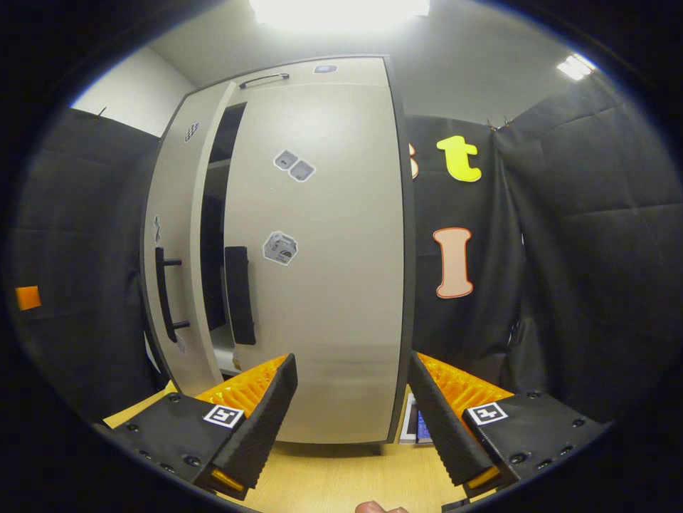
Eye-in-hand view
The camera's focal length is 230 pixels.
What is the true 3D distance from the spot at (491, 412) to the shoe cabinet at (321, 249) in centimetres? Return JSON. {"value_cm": 25.8}
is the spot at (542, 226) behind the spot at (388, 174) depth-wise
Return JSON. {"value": true}
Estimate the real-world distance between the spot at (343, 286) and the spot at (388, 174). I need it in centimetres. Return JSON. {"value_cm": 17.9}
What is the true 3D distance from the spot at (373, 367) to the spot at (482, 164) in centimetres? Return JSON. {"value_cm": 101.8}
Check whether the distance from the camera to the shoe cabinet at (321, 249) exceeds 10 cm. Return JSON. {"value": true}
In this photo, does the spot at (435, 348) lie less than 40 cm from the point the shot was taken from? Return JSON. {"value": false}
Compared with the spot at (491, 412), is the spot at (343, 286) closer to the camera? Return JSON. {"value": false}
